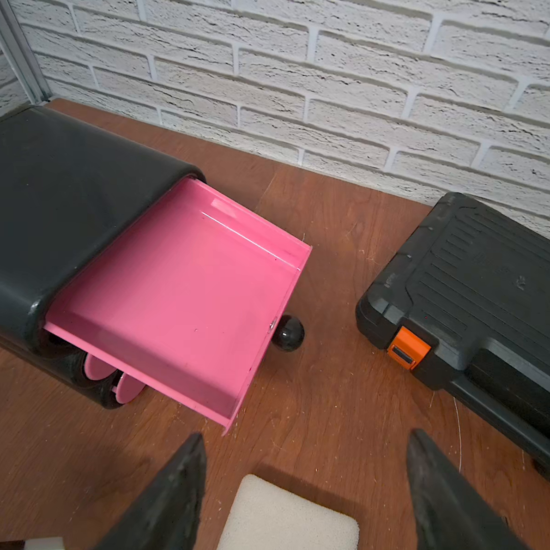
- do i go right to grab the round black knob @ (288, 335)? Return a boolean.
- false
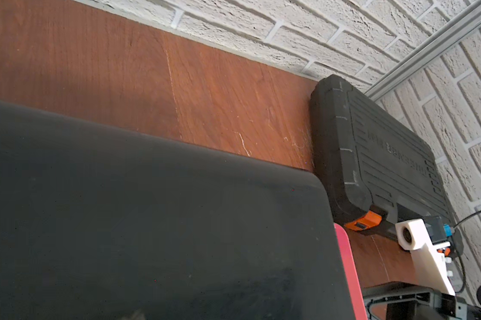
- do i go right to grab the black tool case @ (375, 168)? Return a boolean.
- true
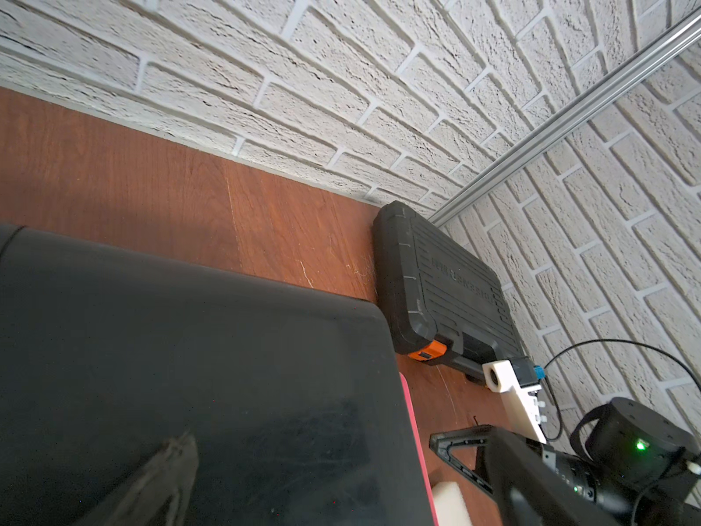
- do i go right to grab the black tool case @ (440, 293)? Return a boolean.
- true
